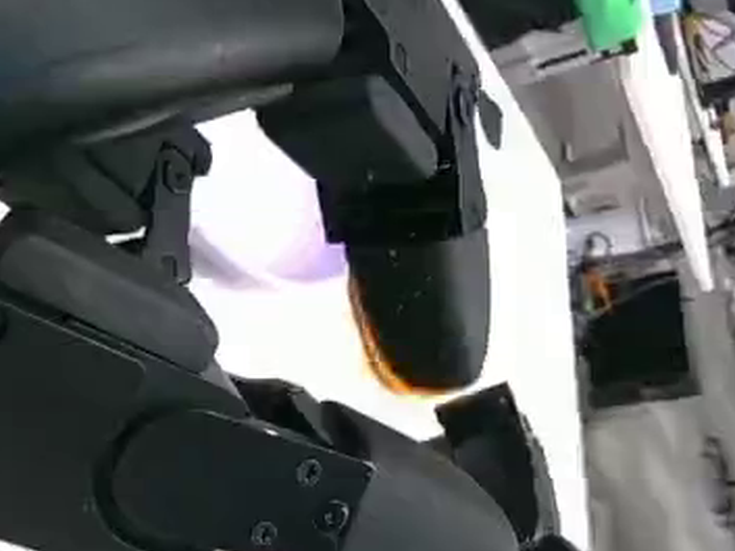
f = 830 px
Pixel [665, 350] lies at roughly 235.4 cm from the camera.
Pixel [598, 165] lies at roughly 137.2 cm from the camera.
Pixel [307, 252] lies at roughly 39.0 cm from the camera.
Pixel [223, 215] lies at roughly 35.1 cm from the camera.
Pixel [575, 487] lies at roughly 69.1 cm from the camera.
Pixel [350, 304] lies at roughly 43.2 cm from the camera.
